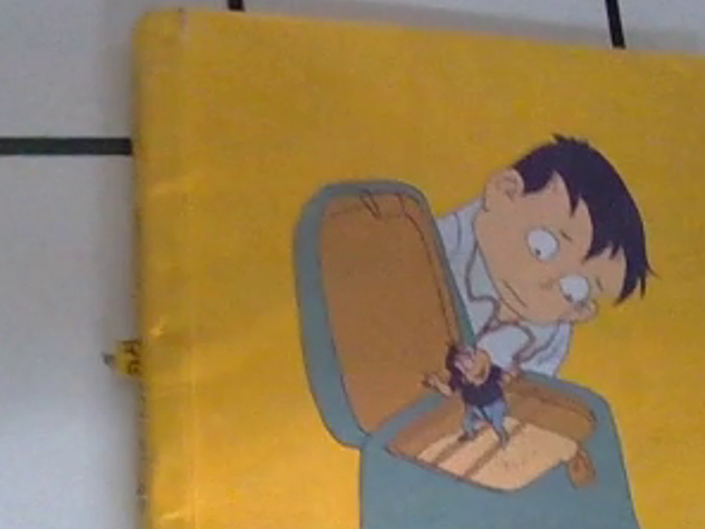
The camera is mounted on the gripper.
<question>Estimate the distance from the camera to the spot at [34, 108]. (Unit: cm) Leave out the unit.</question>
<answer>19</answer>
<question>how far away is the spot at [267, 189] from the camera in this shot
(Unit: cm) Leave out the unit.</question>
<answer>19</answer>
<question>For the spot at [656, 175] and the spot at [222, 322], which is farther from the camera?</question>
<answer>spot at [656, 175]</answer>
